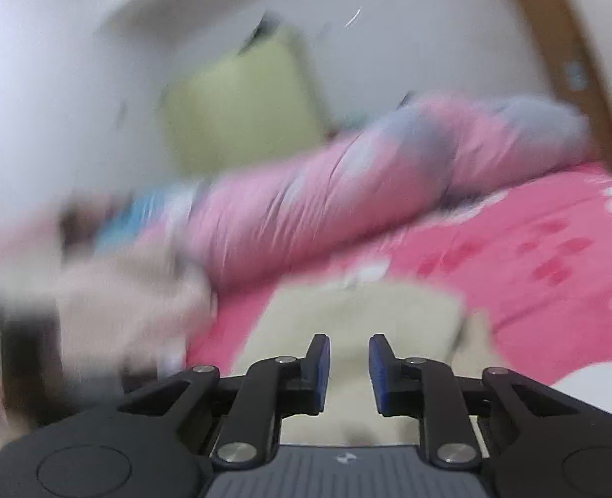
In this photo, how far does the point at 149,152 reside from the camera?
2.481 m

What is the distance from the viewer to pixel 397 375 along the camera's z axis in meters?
0.094

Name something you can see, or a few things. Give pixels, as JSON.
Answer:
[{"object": "garment", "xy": [354, 310]}]

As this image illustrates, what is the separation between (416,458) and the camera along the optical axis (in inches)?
2.11

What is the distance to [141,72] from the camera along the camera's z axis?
2540mm

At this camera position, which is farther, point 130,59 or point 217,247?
point 130,59

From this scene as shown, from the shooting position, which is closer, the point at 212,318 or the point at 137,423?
the point at 137,423

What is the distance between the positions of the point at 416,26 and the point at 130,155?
7.327 ft

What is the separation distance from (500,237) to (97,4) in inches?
131.52

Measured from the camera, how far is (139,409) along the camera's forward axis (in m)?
0.072

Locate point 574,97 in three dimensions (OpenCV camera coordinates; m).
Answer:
(1.558, -0.933, 1.660)

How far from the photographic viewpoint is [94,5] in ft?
7.314

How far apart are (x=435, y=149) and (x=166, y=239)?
65.2 centimetres

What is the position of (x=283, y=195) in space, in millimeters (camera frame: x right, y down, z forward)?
(-51, -120, 838)

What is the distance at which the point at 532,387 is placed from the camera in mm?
71

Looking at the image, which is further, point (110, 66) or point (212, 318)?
point (110, 66)

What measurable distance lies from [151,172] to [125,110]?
1.667 feet

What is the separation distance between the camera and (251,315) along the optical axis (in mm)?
709
